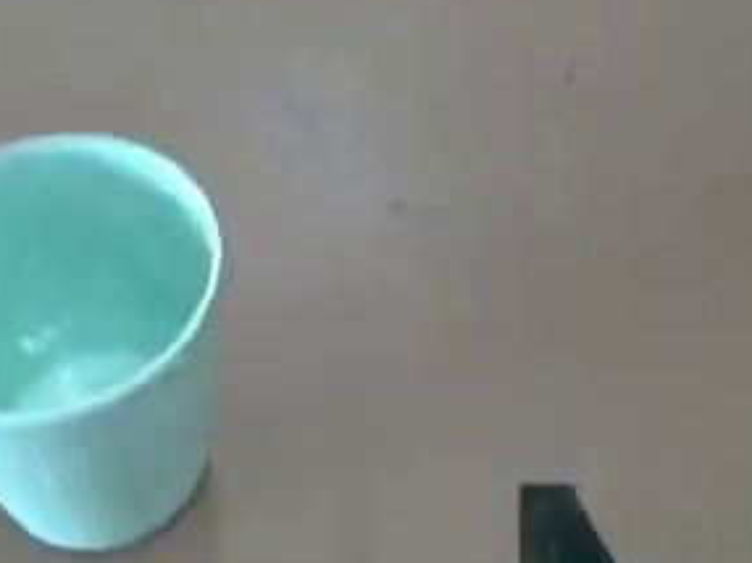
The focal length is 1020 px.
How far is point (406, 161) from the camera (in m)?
0.352
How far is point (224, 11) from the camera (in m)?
0.416
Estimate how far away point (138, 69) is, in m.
0.392
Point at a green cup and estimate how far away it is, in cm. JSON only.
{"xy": [51, 338], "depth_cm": 28.0}
